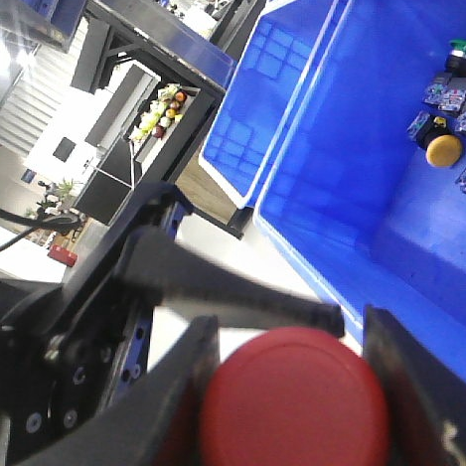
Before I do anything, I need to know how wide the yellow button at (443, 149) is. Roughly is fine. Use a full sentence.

From the image, the width of the yellow button at (443, 149) is estimated at 37 millimetres.

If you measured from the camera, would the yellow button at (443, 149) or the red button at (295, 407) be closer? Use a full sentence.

Weighing the yellow button at (443, 149) against the red button at (295, 407) for camera distance, the nearer is the red button.

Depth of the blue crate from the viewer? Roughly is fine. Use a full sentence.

The distance from the camera to the blue crate is 603 millimetres.

